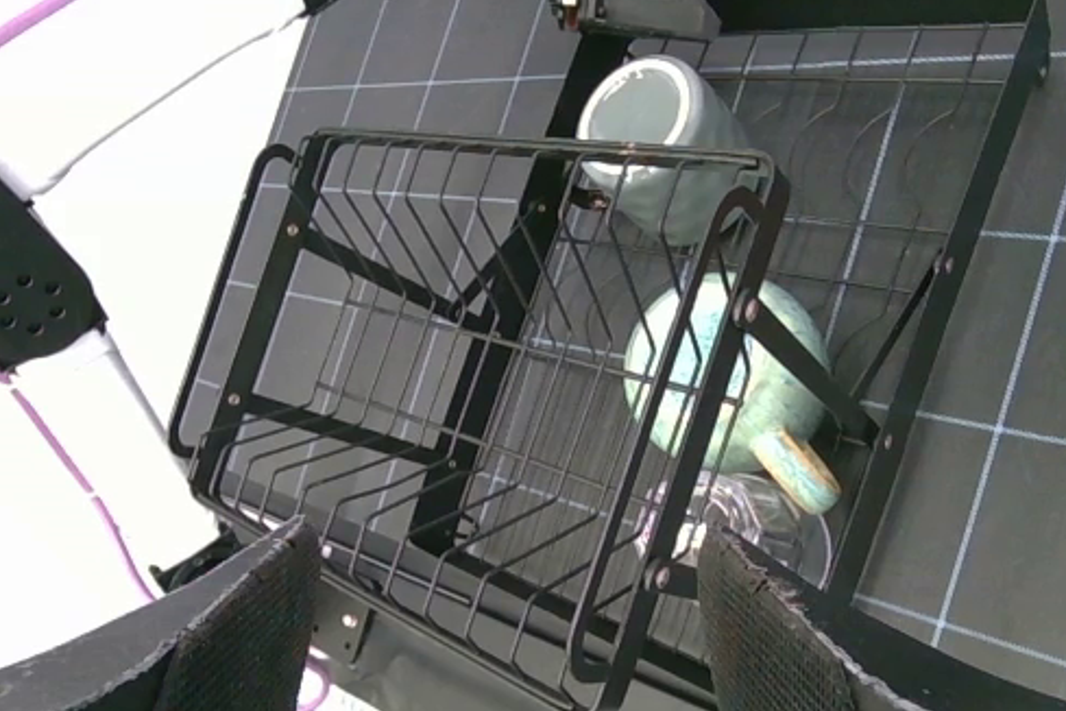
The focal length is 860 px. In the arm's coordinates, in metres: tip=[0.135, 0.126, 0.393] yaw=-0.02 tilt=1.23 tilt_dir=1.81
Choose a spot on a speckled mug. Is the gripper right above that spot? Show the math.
Speckled mug: at (777, 419)
Spot straight below the gripper: (932, 629)
Error right in the picture ≈ -0.043 m
Error up in the picture ≈ 0.099 m
Picture right, in the arm's axes = (cos(yaw), sin(yaw)) = (cos(-0.02), sin(-0.02)) = (1.000, -0.020)
Picture up, in the arm's axes = (-sin(yaw), cos(yaw)) = (0.020, 1.000)
Move = error right × picture right + error up × picture up = -0.043 × (1.000, -0.020) + 0.099 × (0.020, 1.000) = (-0.041, 0.100) m
New position = tip + move = (0.135, 0.126) + (-0.041, 0.100) = (0.094, 0.226) m
Distance to move = √((-0.041)² + 0.100²) = 0.108 m
Lined up (within 0.02 m)? 0.108 ≥ 0.02, so no
